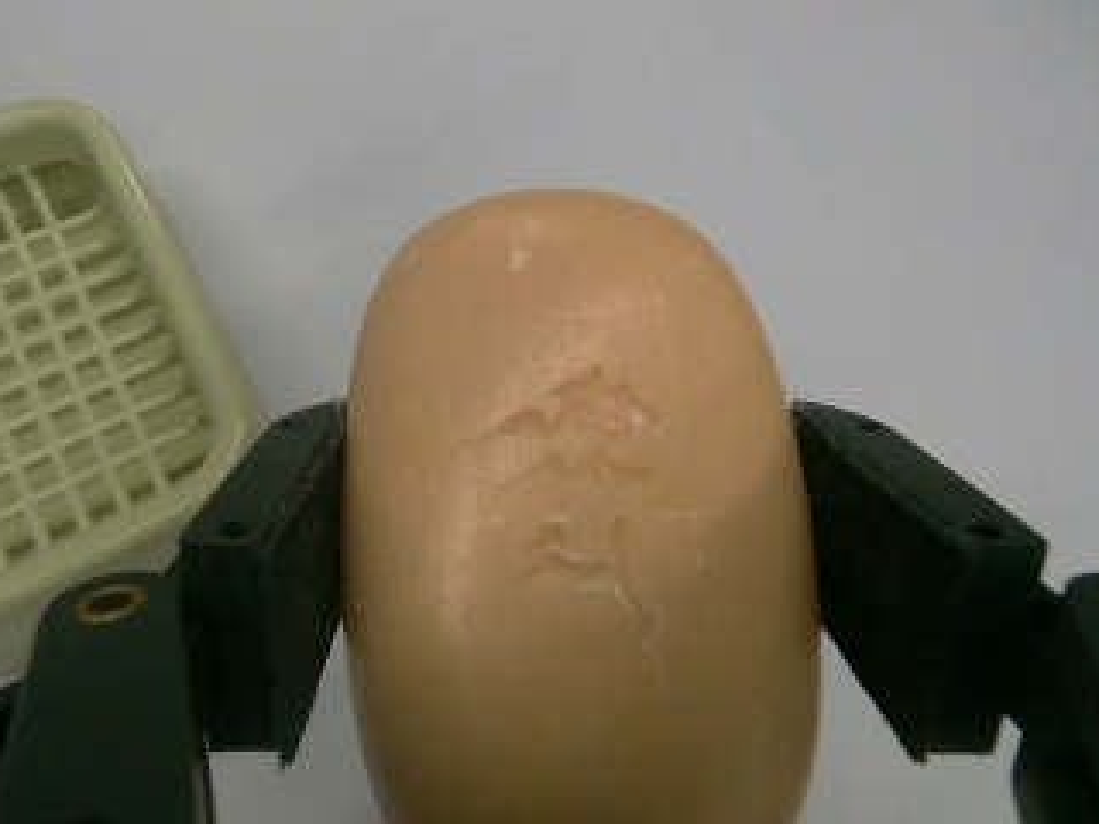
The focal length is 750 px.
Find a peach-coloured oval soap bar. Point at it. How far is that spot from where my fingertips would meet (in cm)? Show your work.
Where the fingertips would meet: pixel (554, 461), depth ≈ 11.4 cm
Peach-coloured oval soap bar: pixel (585, 612), depth ≈ 7.5 cm
Ahead = object depth − fingertip depth = 7.5 − 11.4 = -3.9 cm
Right of the fingertips ≈ 0.0 cm
Down from the fingertips ≈ 1.3 cm
Total distance = √(ahead² + right² + down²) = √((-3.9)² + 0.0² + 1.3²) = 4.1 cm
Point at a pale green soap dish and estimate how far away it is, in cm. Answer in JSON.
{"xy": [12, 410], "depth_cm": 16.8}
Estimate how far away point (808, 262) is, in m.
0.215
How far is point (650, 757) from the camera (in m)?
0.073
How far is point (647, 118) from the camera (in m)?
0.234
